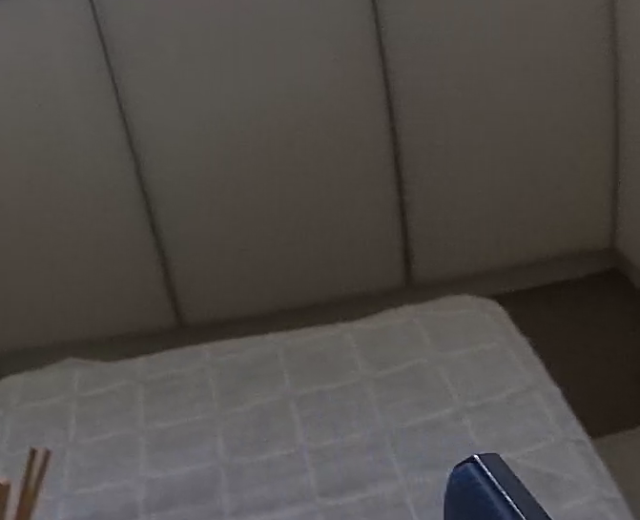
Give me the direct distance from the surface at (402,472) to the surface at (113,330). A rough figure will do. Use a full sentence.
From the surface at (402,472) to the surface at (113,330) it is 74 cm.
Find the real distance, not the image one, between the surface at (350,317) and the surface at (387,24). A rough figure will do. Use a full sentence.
Measured in 3D, the distance from the surface at (350,317) to the surface at (387,24) is 49 cm.
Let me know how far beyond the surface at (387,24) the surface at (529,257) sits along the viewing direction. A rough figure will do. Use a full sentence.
Along the optical axis, the surface at (529,257) is offset behind the surface at (387,24) by 21 cm.
